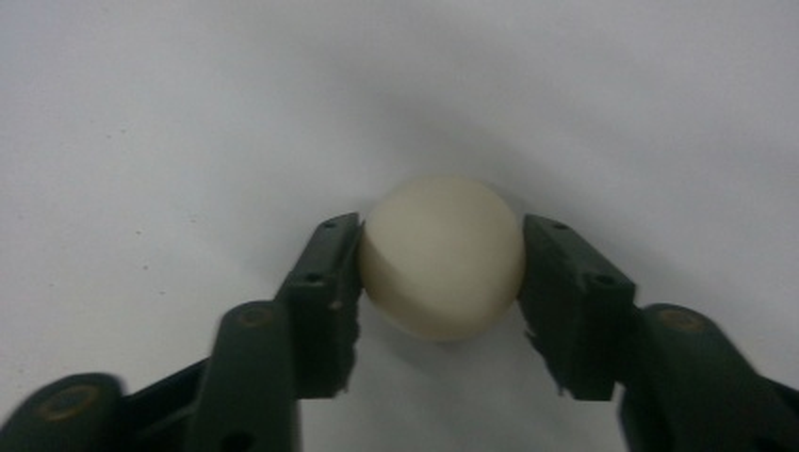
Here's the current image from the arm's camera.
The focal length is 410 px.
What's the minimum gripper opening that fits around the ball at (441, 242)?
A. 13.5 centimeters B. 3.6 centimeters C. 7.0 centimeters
B. 3.6 centimeters
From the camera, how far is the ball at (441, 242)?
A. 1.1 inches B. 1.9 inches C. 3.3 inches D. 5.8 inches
C. 3.3 inches
